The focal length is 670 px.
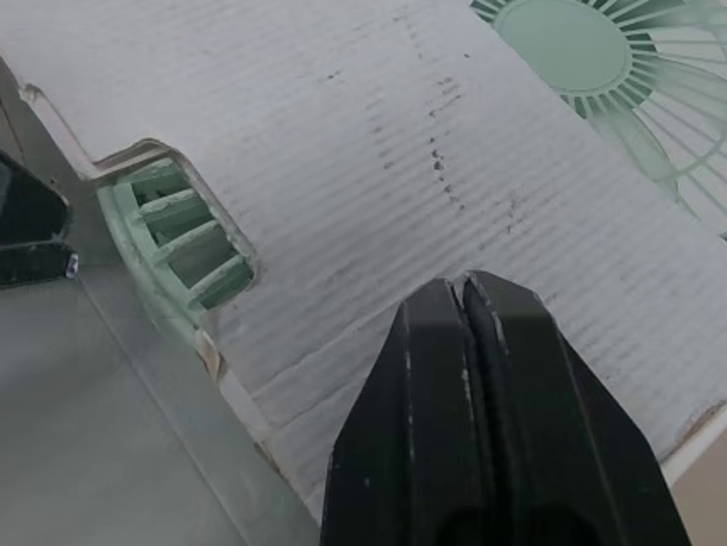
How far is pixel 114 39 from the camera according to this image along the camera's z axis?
0.121 meters

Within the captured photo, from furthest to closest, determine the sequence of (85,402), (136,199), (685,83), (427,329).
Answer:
(85,402) → (685,83) → (136,199) → (427,329)

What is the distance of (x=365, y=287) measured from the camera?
101 millimetres

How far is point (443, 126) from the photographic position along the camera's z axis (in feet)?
0.390

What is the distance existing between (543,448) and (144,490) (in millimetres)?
117

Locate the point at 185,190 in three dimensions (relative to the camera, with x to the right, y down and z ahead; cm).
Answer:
(-2.9, -1.3, 10.8)

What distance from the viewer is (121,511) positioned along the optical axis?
15.0 cm

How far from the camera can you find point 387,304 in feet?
0.328

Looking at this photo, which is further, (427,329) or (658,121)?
(658,121)

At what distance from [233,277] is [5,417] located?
0.291 feet

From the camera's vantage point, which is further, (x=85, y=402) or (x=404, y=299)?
(x=85, y=402)

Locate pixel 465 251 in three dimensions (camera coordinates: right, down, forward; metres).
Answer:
(0.016, -0.004, 0.106)

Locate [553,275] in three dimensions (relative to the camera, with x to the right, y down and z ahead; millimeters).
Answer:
(31, 0, 105)

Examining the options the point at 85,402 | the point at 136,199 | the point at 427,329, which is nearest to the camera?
the point at 427,329

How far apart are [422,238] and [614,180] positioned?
3.9 centimetres

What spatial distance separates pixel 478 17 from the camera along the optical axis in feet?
0.441

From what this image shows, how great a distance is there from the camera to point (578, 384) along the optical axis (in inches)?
2.79

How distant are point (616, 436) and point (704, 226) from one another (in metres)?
0.064

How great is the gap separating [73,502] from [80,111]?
0.284ft

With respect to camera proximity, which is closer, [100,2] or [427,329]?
[427,329]

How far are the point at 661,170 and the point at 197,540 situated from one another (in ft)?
0.409

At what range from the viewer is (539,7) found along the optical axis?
0.139 meters

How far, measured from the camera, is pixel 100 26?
122 millimetres
